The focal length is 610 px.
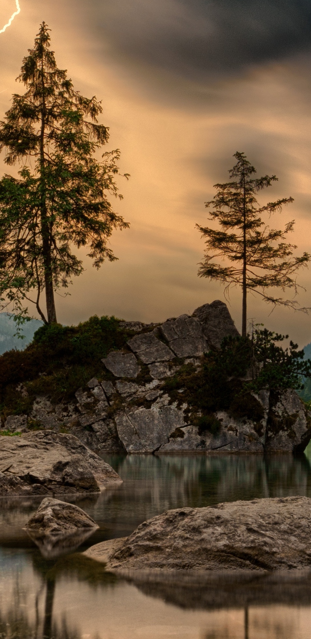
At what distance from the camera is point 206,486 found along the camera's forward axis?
14866mm

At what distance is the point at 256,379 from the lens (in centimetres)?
3365

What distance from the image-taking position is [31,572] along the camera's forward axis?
21.0 feet

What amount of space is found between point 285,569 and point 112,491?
8.31m

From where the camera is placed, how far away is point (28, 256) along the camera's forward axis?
3784 centimetres

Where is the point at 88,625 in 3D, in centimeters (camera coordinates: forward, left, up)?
(459, 53, -242)

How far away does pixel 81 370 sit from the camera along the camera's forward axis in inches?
1391

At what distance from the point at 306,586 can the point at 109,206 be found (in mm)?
34724

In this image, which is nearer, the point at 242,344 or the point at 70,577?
the point at 70,577

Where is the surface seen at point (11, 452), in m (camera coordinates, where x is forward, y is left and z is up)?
(14.61, 3.55, -3.27)

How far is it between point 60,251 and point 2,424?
37.7 ft

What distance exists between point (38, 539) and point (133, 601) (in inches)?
136

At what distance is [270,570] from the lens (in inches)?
257

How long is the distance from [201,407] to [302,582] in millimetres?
27326

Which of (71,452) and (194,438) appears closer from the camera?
(71,452)

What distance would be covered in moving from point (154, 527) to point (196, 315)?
33049 millimetres

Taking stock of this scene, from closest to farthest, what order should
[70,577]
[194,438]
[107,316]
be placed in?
[70,577] → [194,438] → [107,316]

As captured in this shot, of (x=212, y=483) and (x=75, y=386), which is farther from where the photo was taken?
(x=75, y=386)

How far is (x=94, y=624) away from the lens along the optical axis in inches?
181

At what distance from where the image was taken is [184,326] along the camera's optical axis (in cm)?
3827

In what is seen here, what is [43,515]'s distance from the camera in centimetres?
910

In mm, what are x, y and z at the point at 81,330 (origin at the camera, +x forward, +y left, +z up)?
(37359, 4554, -720)

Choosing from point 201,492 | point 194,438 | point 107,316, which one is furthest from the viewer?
point 107,316
